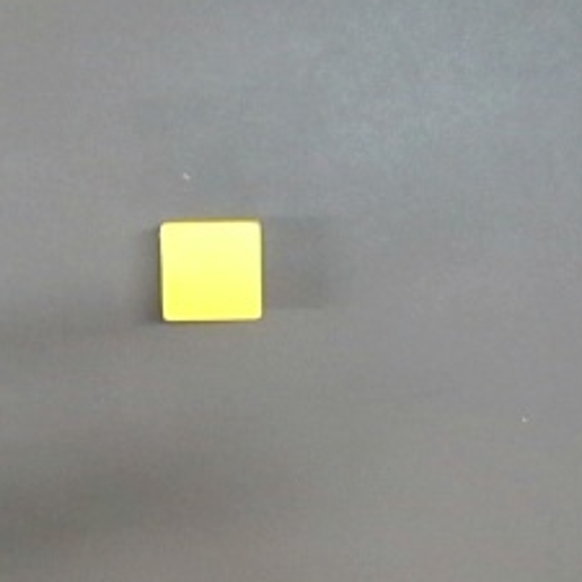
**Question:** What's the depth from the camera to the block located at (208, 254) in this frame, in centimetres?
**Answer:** About 49.6 cm.

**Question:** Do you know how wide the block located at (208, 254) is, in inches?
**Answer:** About 1.9 in.

